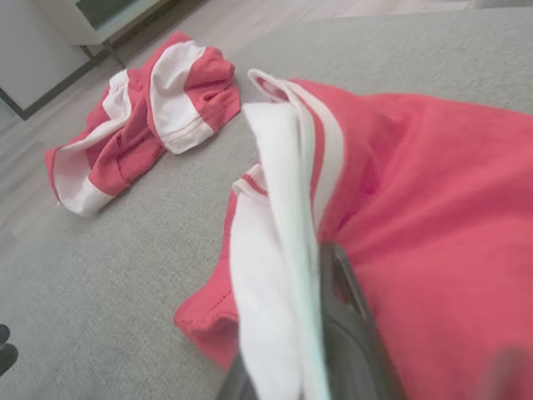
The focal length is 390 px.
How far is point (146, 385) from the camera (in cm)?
19.6
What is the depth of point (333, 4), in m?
1.423
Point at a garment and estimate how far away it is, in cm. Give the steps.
Location: (169, 103)
Edges: (51, 184), (226, 61)
Size in pixels = sqrt((226 - 51)^2 + (184 - 61)^2) = 214 px
True size: about 17.7 cm
Distance = focal length * true size / size in pixels = 390 * 17.7 / 214 = 32.3 cm
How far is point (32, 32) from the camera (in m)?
1.840
